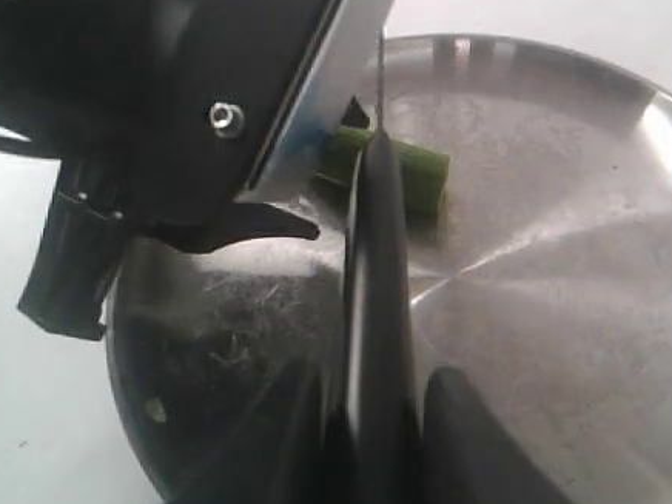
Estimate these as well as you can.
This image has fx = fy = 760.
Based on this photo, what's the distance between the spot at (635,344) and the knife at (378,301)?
Looks like 18.4cm.
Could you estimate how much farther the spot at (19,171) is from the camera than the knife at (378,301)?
25.4cm more distance.
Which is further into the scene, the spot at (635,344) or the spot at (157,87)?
The farther one is the spot at (635,344).
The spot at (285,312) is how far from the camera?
Looks like 30.1cm.
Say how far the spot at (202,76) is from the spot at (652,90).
My estimate is 24.2cm.
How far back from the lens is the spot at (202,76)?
15.6cm, roughly.
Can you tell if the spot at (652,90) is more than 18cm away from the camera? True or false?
True.
